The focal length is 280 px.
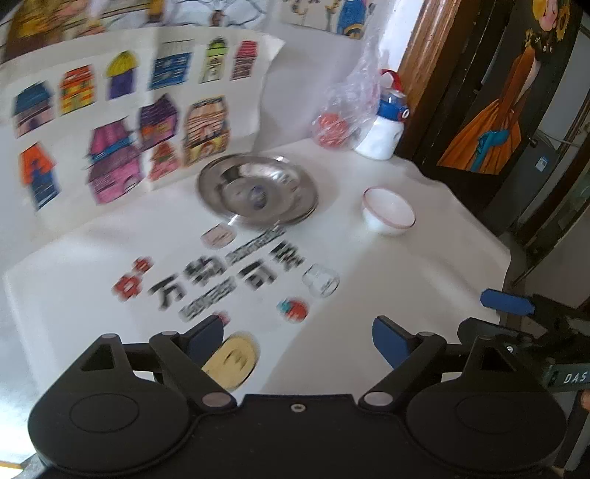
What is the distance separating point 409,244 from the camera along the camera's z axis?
40.8cm

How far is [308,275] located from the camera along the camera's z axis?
327mm

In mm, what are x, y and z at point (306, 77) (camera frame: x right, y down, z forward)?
(16, -326, 435)

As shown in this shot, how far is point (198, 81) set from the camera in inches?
11.60

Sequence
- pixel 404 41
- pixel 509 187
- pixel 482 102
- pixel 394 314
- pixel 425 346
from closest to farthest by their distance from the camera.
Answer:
pixel 425 346 < pixel 394 314 < pixel 404 41 < pixel 482 102 < pixel 509 187

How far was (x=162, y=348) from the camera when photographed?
82 millimetres

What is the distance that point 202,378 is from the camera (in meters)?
0.067

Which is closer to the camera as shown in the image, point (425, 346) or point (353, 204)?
point (425, 346)

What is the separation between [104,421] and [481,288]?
49.5cm

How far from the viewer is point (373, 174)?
522 millimetres

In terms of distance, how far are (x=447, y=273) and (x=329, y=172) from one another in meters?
0.270

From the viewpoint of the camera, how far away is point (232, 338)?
0.255m

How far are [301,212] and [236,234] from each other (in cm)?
8.6

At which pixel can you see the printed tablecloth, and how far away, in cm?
[424, 280], 36.6 cm

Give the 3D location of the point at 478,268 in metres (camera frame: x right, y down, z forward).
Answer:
(0.323, 0.025, 0.418)

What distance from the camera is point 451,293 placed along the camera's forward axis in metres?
0.359

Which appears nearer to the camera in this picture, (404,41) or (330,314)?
(330,314)

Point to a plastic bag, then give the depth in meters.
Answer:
(345, 114), 0.483 meters

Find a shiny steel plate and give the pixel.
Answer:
(258, 190)

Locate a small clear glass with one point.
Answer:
(321, 280)

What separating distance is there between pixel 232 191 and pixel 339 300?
20.8 cm
